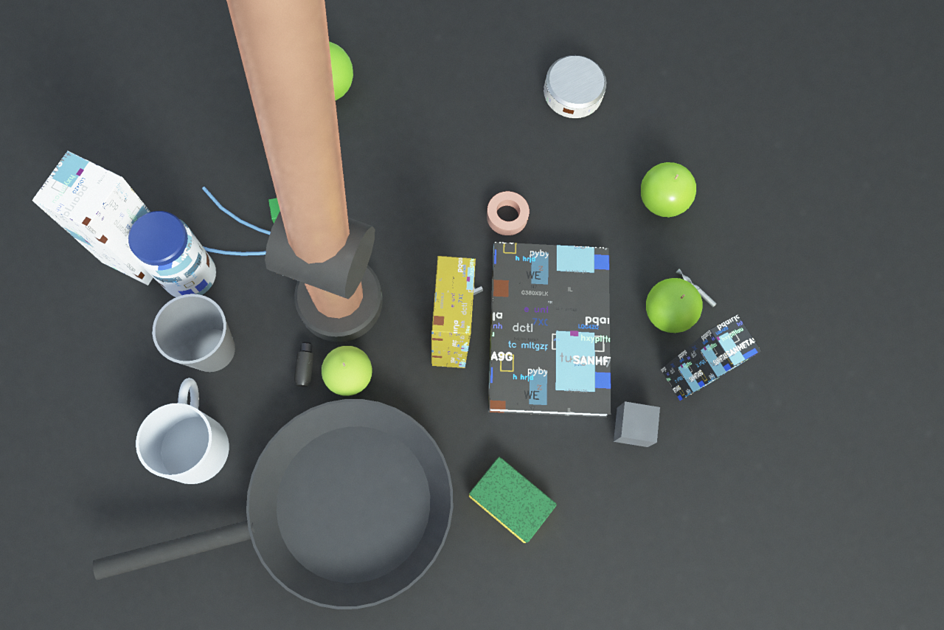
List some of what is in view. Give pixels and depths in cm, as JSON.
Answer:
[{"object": "box", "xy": [94, 211], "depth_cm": 87.7}, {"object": "jar", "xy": [171, 254], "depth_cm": 92.9}]

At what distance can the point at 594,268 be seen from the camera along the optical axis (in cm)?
106.9

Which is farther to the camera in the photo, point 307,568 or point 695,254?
point 695,254

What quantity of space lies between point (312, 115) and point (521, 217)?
0.51 m

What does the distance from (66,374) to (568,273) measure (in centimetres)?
64.9

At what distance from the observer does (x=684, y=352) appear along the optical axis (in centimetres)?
96.0

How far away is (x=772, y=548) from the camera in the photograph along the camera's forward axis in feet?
3.28

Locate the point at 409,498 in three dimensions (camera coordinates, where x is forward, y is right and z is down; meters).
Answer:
(0.993, -0.076, 0.224)

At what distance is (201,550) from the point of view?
92.2cm

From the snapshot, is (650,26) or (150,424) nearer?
(150,424)

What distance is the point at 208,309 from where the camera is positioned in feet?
3.23

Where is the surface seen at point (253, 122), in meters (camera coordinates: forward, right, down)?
(1.133, -0.304, -0.268)

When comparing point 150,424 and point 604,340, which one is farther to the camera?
point 604,340

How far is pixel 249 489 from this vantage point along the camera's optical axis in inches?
37.31

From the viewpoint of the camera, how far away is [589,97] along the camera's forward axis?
1.13 meters

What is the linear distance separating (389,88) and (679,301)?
50.5 centimetres

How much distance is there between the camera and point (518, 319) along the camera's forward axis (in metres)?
1.04

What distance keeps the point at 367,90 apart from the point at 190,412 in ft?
1.67
